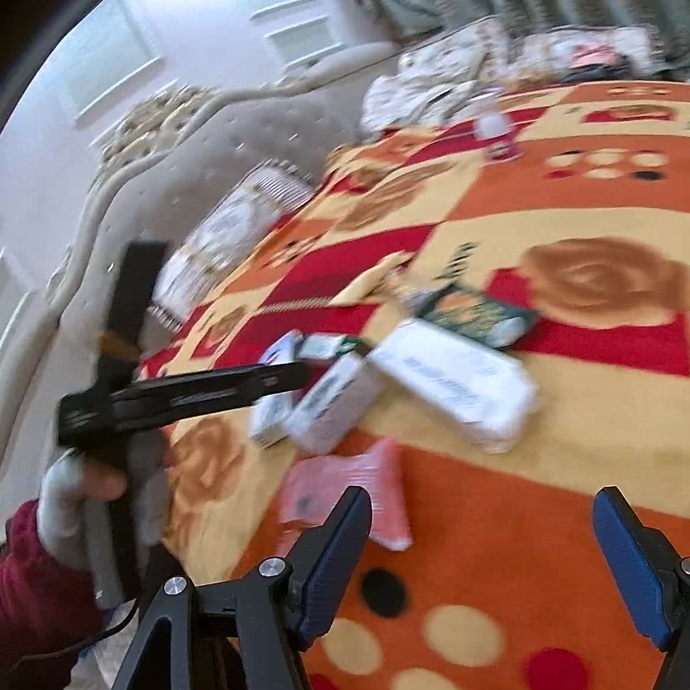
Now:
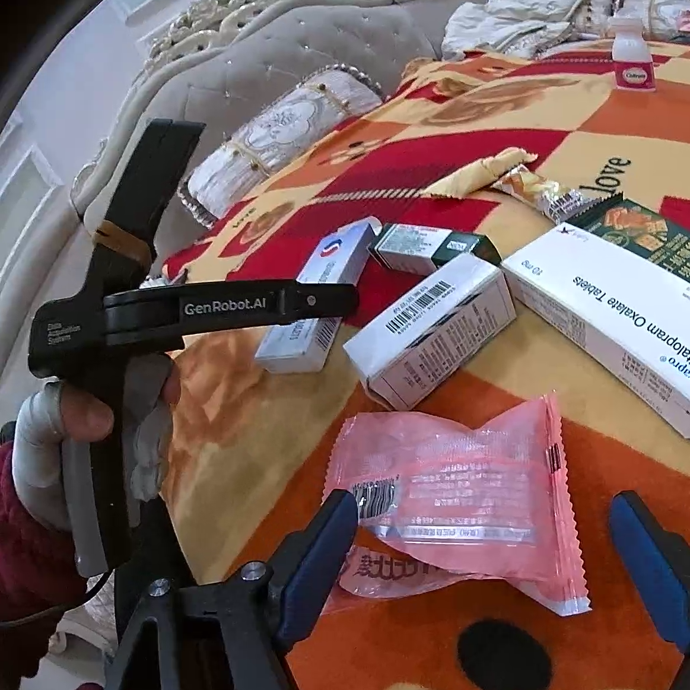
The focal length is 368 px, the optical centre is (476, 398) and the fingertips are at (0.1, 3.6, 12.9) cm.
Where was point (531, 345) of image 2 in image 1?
[393, 403]
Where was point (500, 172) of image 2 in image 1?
[380, 278]
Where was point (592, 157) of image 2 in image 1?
[448, 247]
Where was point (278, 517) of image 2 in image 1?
[257, 539]
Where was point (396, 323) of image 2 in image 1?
[310, 404]
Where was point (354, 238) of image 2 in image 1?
[286, 349]
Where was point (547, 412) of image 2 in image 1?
[392, 443]
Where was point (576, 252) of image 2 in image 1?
[410, 339]
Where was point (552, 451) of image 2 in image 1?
[393, 465]
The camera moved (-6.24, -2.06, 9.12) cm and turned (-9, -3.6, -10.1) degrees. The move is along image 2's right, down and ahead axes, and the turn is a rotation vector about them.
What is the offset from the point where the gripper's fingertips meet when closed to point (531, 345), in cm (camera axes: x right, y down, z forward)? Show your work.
Match in image 1: (393, 403)
Lens distortion: small
Without the rotation = (393, 403) rotated by (9, 3.6, 10.1) degrees = (421, 333)
Parallax in x = 421 - 531 = -110 px
Pixels from centre = 421 - 476 = -55 px
Depth = (focal length · move right - pixels from centre · move ahead) / parallax = (368 · (-6.24) - (-55) · 9.12) / (-110) = (-2296.32 - (-501.6)) / (-110) = -1794.72 / (-110) = 16.3 cm
Right of the camera = (x - centre x) · depth / focal length = (531 - 476) · 16.3 / 368 = 2.4 cm
Down from the camera = (y - centre y) · depth / focal length = (345 - 398) · 16.3 / 368 = -2.3 cm
From the fingertips = (right, down, depth) - fingertips = (2.4, -2.3, 16.3) - (0.1, 3.6, 12.9) = (2.3, -5.9, 3.4) cm
If I closed now, would that point be between the fingertips? no
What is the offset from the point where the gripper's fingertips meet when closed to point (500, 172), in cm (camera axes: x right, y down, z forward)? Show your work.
Match in image 1: (380, 278)
Lens distortion: too large to triangulate
Depth by eye ≈ 22.4 cm
Right of the camera ≈ 1.7 cm
Down from the camera ≈ -16.0 cm
From the fingertips = (right, down, depth) - fingertips = (1.7, -16.0, 22.4) - (0.1, 3.6, 12.9) = (1.6, -19.6, 9.5) cm
If I closed now, would that point be between the fingertips? no
